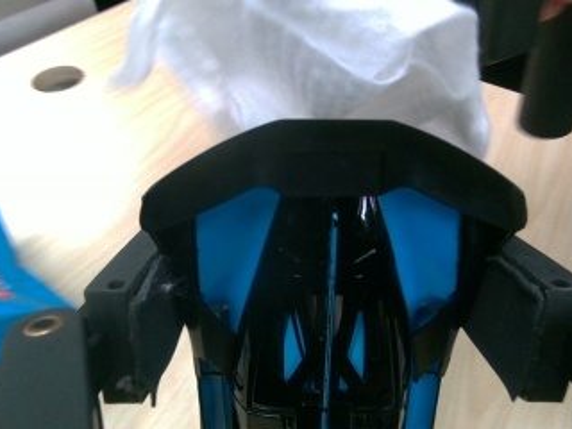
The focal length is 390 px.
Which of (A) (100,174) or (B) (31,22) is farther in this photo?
(B) (31,22)

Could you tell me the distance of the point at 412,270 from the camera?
0.08 m

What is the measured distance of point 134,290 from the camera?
67mm

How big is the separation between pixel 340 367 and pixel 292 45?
7.2cm

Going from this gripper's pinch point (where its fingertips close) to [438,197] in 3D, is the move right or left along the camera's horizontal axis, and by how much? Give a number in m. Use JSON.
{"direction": "right", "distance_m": 0.017}

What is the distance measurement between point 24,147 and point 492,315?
0.36 metres

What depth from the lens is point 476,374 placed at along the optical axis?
0.715 ft

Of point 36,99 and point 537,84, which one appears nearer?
point 537,84

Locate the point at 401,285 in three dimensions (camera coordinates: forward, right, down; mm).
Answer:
(78, 23, 14)

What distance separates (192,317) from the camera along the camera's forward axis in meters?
0.08

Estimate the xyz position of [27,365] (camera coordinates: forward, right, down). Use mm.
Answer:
(53, -36, 21)

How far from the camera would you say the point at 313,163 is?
0.06m

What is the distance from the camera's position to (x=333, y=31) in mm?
87

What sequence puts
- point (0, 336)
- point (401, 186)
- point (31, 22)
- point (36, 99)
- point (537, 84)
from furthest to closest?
point (31, 22) > point (36, 99) > point (0, 336) > point (537, 84) > point (401, 186)

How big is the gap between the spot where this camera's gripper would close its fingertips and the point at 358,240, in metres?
0.04

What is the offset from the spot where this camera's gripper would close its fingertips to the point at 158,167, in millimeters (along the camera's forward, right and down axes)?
(198, -111, -46)

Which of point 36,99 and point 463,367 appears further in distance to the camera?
point 36,99

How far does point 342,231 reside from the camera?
0.07 metres

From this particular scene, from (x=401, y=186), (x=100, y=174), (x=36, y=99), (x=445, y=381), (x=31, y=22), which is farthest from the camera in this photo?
(x=31, y=22)

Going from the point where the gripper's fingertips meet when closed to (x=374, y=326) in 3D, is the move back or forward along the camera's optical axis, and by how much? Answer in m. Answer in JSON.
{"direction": "back", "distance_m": 0.034}

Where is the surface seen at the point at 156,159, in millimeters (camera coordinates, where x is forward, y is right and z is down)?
(317, -106, -45)

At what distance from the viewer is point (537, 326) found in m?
0.07

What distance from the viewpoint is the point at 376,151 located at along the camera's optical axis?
6.1cm

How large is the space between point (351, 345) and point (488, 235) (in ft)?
0.12

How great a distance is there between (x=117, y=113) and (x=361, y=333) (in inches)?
13.55

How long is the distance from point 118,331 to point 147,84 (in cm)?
37.1

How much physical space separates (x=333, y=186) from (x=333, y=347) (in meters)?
0.04
